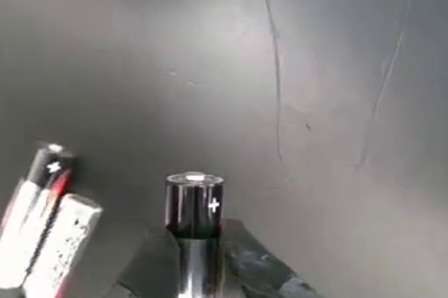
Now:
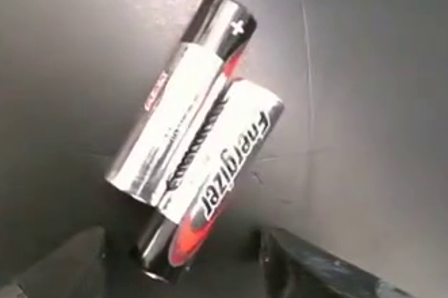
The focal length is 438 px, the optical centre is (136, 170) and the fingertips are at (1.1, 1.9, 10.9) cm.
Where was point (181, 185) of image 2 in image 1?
[31, 272]
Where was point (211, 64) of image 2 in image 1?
[36, 193]
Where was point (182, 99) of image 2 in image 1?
[17, 220]
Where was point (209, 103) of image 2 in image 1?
[46, 213]
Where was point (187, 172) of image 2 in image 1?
[33, 264]
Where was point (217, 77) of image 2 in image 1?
[47, 198]
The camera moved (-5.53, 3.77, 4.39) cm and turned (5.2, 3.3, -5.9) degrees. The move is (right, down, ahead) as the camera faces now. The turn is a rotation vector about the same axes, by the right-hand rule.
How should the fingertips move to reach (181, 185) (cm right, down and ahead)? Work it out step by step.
In image 1: (31, 272)
Lens distortion: small
Without the rotation = (31, 272) rotated by (-5.2, -3.3, 5.9) degrees = (-12, 304)
Disparity in x = -12 - 181 = -193 px
Pixels from centre = -12 - 136 = -148 px
Depth = (focal length * move right - pixels from centre * move ahead) / disparity = (438 * (-5.53) - (-148) * 4.39) / (-193) = (-2422.14 - (-649.72)) / (-193) = -1772.42 / (-193) = 9.2 cm
Right of the camera = (x - centre x) * depth / focal length = (181 - 136) * 9.2 / 438 = 0.9 cm
Down from the camera = (y - centre y) * depth / focal length = (185 - 170) * 9.2 / 438 = 0.3 cm
Offset = (right, down, depth) - fingertips = (0.9, 0.3, 9.2) - (1.1, 1.9, 10.9) = (-0.2, -1.6, -1.7) cm
If I closed now, would that point be between the fingertips? no
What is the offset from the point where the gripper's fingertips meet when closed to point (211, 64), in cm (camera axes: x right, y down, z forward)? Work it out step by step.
In image 1: (36, 193)
Lens distortion: small
Without the rotation = (36, 193) rotated by (-5.2, -3.3, 5.9) degrees = (4, 222)
Disparity in x = 4 - 211 = -207 px
Pixels from centre = 4 - 136 = -132 px
Depth = (focal length * move right - pixels from centre * move ahead) / disparity = (438 * (-5.53) - (-132) * 4.39) / (-207) = (-2422.14 - (-579.48)) / (-207) = -1842.66 / (-207) = 8.9 cm
Right of the camera = (x - centre x) * depth / focal length = (211 - 136) * 8.9 / 438 = 1.5 cm
Down from the camera = (y - centre y) * depth / focal length = (64 - 170) * 8.9 / 438 = -2.2 cm
Offset = (right, down, depth) - fingertips = (1.5, -2.2, 8.9) - (1.1, 1.9, 10.9) = (0.4, -4.1, -2.0) cm
If I closed now, would that point be between the fingertips? no
